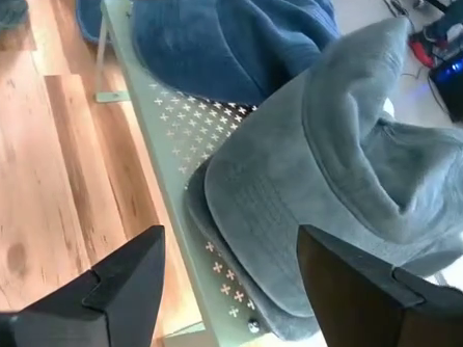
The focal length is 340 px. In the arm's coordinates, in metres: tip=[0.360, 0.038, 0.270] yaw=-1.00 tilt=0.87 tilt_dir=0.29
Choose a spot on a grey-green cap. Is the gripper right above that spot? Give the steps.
Grey-green cap: at (364, 169)
Going straight down, the gripper lands at: (130, 313)
Offset right in the image ≈ 0.099 m
Offset up in the image ≈ 0.060 m
Image right, in the arm's axes = (cos(yaw), sin(yaw)) = (cos(-1.00), sin(-1.00)) = (0.540, -0.841)
Image up, in the arm's axes = (-sin(yaw), cos(yaw)) = (0.841, 0.540)
Move = offset right × image right + offset up × image up = 0.099 × (0.540, -0.841) + 0.060 × (0.841, 0.540) = (0.104, -0.051) m
New position = tip + move = (0.360, 0.038) + (0.104, -0.051) = (0.464, -0.013) m
Distance to move = √(0.104² + (-0.051)²) = 0.116 m
Lined up (within 0.02 m)? 0.116 ≥ 0.02, so no
